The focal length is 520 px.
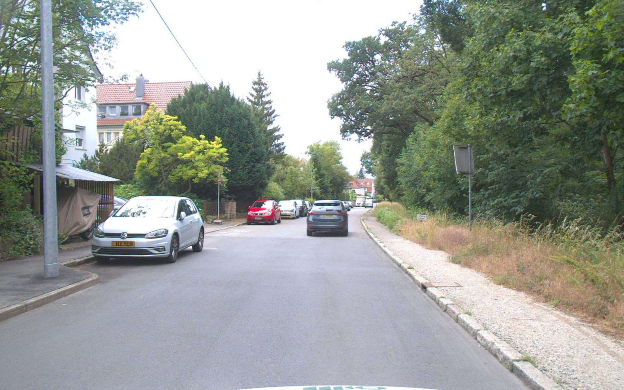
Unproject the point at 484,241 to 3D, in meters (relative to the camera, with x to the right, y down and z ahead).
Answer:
(3.75, 1.06, 11.79)

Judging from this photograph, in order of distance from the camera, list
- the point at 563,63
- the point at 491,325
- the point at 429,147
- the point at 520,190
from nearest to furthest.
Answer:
the point at 491,325 < the point at 563,63 < the point at 520,190 < the point at 429,147

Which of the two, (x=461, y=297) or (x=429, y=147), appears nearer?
(x=461, y=297)

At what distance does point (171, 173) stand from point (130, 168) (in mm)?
3102

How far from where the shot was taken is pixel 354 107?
51.1 metres

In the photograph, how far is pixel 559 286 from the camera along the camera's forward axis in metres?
7.51

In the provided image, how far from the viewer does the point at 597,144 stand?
41.2 ft

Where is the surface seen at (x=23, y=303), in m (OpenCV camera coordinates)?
(-3.90, 1.41, 6.99)

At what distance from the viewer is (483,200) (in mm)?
20568

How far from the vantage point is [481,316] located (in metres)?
6.54

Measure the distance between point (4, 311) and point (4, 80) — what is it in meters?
7.40

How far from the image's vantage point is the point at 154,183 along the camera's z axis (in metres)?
31.1

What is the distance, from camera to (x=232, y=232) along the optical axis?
23254 millimetres

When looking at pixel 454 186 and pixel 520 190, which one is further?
pixel 454 186

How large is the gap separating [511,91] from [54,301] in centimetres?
1060

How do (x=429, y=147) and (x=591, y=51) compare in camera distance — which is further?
(x=429, y=147)

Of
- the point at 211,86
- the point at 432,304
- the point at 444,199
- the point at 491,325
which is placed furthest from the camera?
the point at 211,86

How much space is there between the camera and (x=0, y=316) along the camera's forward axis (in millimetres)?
6139

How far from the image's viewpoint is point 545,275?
26.2 feet

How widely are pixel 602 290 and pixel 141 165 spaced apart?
1053 inches

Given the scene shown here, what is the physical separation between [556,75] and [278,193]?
4019 cm

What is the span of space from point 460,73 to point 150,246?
1073 centimetres

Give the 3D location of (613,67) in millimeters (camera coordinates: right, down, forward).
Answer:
(6212, -2479, 11007)
